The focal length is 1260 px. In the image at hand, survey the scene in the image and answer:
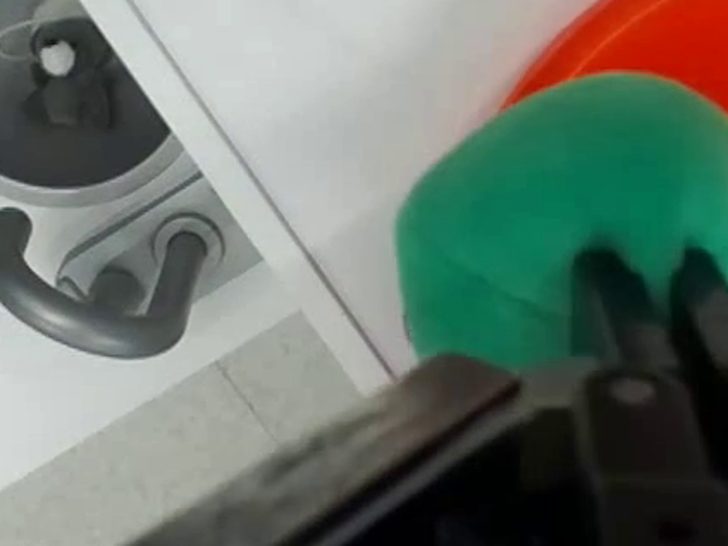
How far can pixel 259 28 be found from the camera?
280 millimetres

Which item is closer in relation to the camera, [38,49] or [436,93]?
[436,93]

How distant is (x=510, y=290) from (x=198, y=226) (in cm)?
52.3

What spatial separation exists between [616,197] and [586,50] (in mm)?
114

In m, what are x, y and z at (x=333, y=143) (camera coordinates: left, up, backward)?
(0.007, 0.030, -0.289)

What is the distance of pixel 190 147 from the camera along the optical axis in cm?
28.8

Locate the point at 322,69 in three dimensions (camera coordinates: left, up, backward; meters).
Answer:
(0.009, 0.046, -0.283)

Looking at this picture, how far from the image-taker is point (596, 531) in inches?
3.93

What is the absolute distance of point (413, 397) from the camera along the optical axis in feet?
0.418

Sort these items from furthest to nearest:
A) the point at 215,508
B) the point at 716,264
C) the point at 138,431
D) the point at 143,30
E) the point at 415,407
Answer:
the point at 138,431
the point at 143,30
the point at 716,264
the point at 415,407
the point at 215,508

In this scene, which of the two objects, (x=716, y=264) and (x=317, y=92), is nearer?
(x=716, y=264)

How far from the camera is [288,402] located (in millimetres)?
1226

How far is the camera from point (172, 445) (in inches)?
48.82

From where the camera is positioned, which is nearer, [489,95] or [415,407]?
[415,407]

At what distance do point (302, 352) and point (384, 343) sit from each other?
90.4 cm

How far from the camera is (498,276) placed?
0.173 metres

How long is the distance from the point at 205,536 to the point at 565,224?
0.085 metres

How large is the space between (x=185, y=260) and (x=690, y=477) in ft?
1.833

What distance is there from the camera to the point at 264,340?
1.203 metres

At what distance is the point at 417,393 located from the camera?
5.04 inches

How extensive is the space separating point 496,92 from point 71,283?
44.1cm

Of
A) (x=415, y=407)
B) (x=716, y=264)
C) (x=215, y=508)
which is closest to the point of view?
(x=215, y=508)

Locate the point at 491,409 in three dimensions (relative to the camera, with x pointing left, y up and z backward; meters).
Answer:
(-0.012, -0.013, -0.122)
